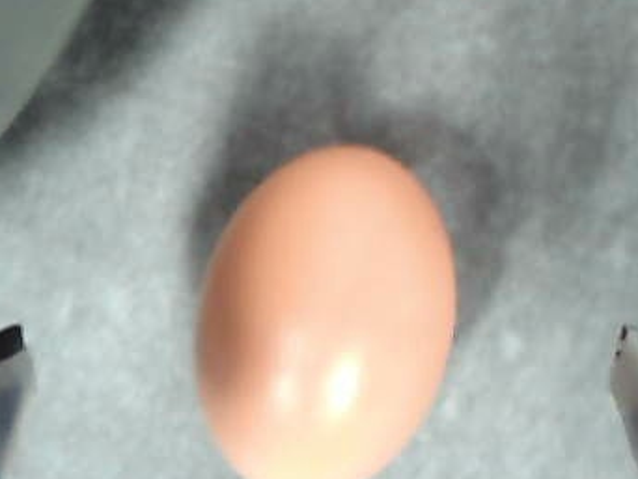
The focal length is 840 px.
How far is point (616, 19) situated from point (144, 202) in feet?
0.32

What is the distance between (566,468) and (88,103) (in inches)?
4.66

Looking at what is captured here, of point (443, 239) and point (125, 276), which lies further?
point (125, 276)

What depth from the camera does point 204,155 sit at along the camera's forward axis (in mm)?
167

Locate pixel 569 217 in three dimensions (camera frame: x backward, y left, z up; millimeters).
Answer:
(-159, -47, 4)

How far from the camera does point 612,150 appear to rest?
0.512 ft

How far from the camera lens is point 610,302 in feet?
0.52

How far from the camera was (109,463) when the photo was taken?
17.8 cm

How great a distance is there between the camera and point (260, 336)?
134mm

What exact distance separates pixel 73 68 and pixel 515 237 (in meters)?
0.09

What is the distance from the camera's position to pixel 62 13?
13.3 cm

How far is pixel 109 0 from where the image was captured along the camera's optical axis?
0.17m

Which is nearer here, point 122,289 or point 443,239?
point 443,239

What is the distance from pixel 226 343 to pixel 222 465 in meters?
0.05

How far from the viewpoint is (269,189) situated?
14.0 centimetres

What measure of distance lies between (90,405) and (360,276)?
0.250 ft

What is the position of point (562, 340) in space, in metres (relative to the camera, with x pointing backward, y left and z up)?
(-0.162, -0.047, -0.019)

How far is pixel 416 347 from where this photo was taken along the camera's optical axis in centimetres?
13.4

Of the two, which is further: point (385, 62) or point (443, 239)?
point (385, 62)

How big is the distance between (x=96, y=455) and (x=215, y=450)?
0.03 m

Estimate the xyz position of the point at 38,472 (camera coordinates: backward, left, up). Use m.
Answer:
(-0.181, 0.059, -0.049)
